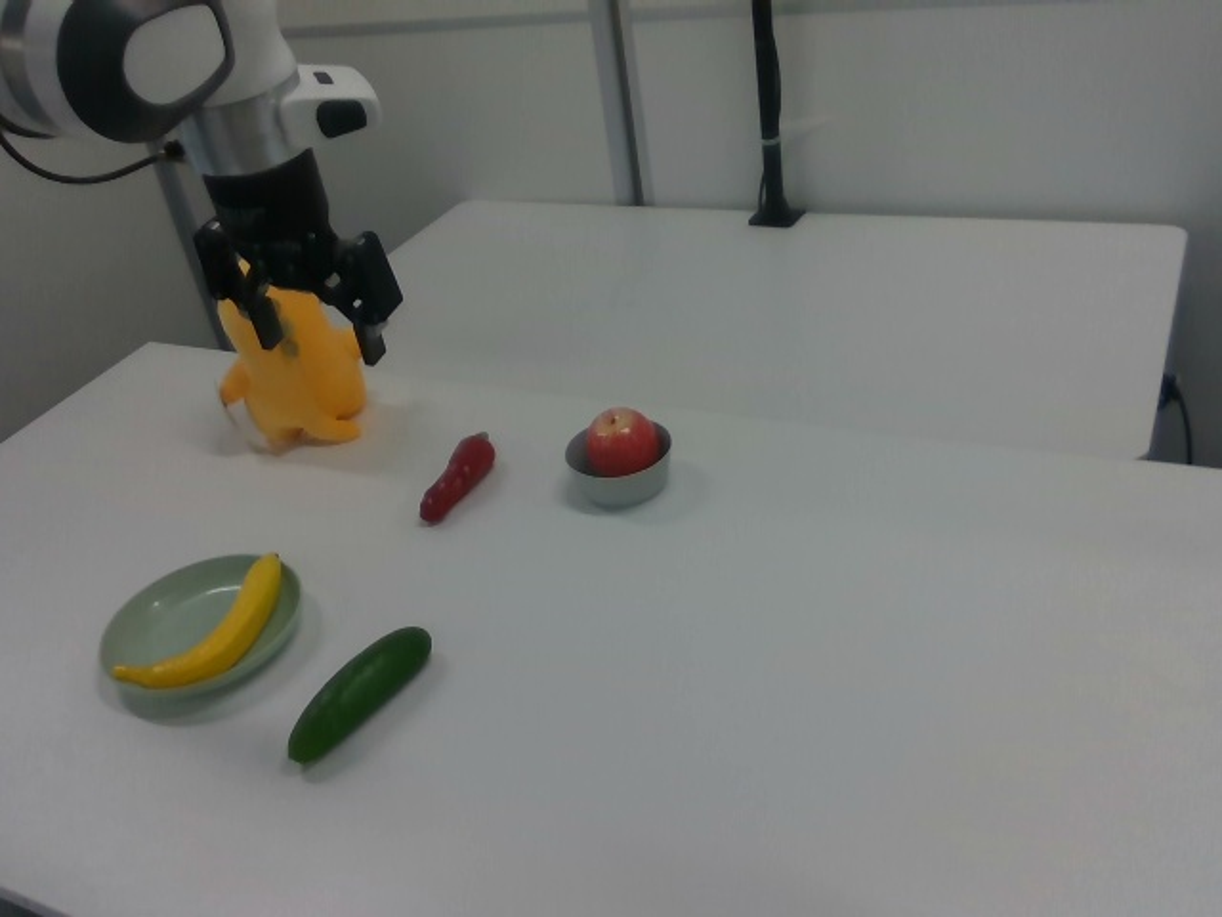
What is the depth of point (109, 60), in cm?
61.5
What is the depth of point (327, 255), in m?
0.809
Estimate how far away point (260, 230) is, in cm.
77.9
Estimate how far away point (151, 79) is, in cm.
63.5
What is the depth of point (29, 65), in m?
0.618
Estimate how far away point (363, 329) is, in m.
0.849
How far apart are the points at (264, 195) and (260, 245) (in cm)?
3.8
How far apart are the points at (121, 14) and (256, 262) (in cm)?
23.0
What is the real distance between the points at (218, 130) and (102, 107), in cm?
10.5
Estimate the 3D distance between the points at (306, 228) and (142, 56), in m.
0.182
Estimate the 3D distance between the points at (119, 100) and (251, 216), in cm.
15.2
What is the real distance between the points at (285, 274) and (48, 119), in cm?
21.4
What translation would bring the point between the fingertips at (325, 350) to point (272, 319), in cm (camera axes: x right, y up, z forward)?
-4.2, 2.4, 0.3
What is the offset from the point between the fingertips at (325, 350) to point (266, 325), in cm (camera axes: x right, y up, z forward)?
-4.5, 1.9, -0.3
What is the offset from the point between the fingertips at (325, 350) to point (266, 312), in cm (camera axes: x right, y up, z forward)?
-4.4, 2.9, -0.5
